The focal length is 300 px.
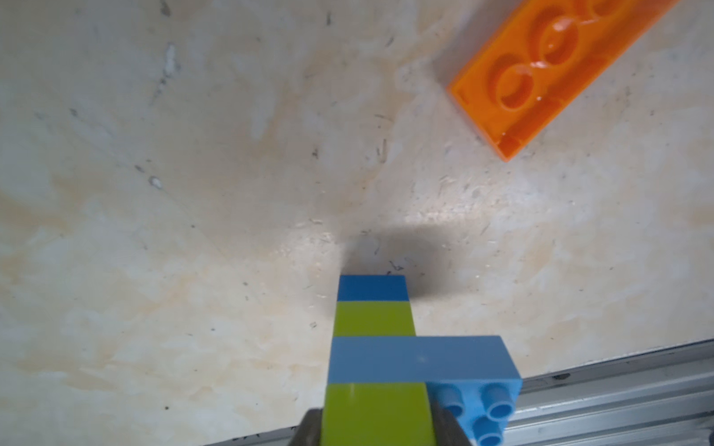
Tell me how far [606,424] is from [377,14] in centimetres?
25.4

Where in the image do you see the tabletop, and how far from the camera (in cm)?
[140, 172], 11.7 cm

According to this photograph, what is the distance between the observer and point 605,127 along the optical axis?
109 millimetres

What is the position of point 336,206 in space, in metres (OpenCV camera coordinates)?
(-0.008, -0.005, 0.122)

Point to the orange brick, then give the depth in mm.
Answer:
(570, 57), 90 mm

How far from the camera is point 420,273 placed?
0.443 ft

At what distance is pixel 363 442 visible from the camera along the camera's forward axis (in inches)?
2.77

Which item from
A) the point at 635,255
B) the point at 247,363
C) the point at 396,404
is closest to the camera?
the point at 396,404

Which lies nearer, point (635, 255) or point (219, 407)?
point (635, 255)

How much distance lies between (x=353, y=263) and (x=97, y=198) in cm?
10.3

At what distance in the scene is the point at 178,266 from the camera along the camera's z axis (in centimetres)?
13.4

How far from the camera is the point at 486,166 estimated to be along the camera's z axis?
0.115 meters

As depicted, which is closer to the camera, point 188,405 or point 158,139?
point 158,139

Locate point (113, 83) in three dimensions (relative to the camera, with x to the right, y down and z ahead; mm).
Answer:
(-79, -42, 105)

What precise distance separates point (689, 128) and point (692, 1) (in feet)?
0.131

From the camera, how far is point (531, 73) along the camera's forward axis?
0.092 m

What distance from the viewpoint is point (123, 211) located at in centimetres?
12.3

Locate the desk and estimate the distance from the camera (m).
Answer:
[116,197], 0.121 m

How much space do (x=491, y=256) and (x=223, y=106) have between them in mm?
120

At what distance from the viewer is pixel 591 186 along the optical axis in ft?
0.386
